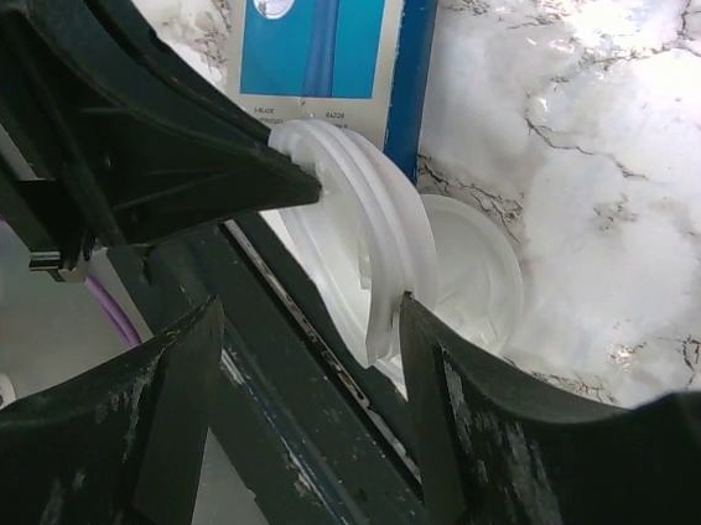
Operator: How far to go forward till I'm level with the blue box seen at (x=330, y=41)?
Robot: Approx. 15.1 cm.
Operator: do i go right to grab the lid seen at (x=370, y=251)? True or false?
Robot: True.
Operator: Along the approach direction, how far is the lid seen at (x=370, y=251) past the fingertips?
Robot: Approx. 1.7 cm.
